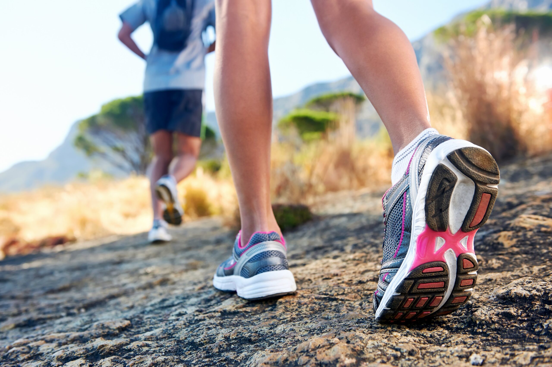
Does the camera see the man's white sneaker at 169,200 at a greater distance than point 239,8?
Yes
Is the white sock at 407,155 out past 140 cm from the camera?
No
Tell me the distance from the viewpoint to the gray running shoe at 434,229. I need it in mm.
555 mm
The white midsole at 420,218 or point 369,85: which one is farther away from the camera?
Point 369,85
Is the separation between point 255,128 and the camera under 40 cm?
No
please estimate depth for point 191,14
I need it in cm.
219.4 cm
